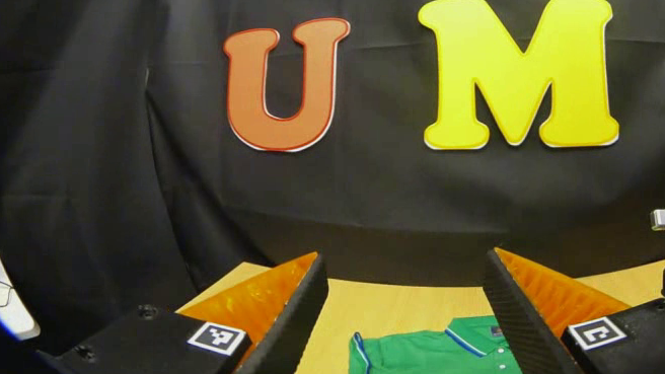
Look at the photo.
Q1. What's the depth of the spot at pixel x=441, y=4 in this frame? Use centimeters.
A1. 44.5 centimeters

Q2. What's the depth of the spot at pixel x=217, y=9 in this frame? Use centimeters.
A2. 64.4 centimeters

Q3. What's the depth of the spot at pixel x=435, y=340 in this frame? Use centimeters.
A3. 45.7 centimeters

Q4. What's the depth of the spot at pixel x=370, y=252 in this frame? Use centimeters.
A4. 62.1 centimeters

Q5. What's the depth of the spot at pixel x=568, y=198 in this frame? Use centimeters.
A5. 46.2 centimeters

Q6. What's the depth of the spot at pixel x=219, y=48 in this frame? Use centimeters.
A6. 66.2 centimeters

